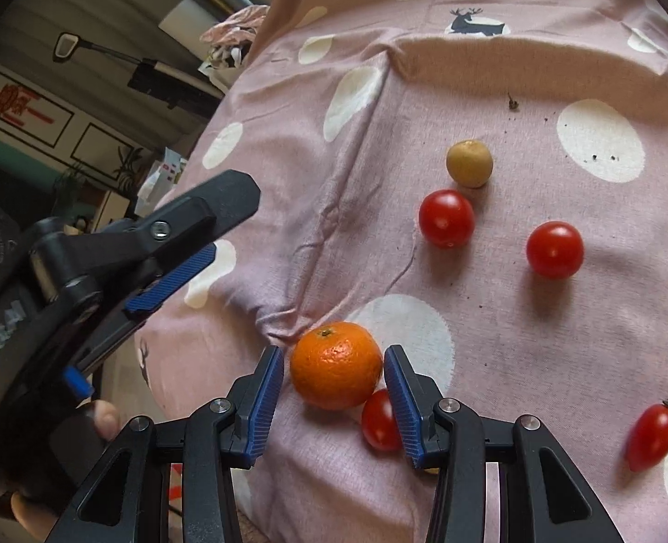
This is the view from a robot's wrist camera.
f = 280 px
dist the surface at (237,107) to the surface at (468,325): 38.2 centimeters
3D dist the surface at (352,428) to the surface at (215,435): 7.8 centimeters
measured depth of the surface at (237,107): 33.0 centimeters
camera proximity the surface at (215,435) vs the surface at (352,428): The surface at (215,435)
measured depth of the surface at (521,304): 11.2 centimeters
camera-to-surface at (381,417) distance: 10.5 centimeters
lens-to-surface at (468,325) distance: 12.4 centimeters
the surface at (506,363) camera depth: 10.7 centimeters
